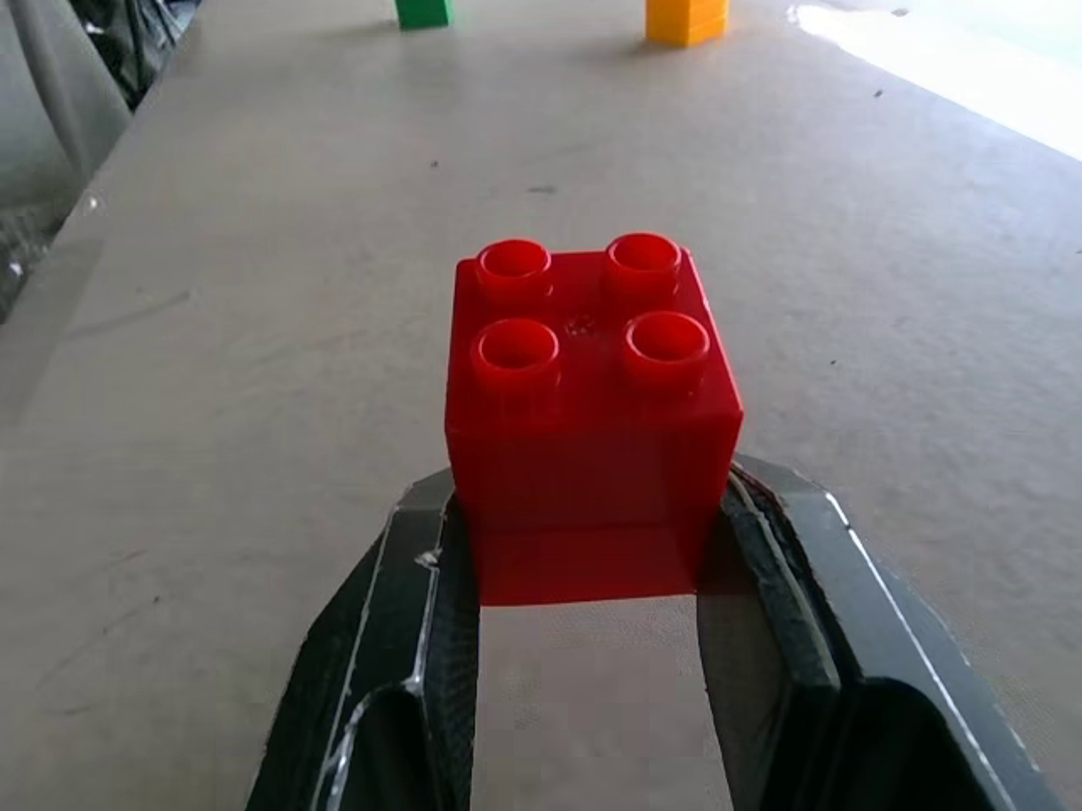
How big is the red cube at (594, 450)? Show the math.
Physical span: about 4.8 cm
Edges: (584, 251), (603, 599)
Span in the image = sqrt((603 - 584)^2 + (599 - 251)^2) = 349 px
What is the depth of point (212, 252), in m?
0.237
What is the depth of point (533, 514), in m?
0.080
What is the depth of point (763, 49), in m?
0.325
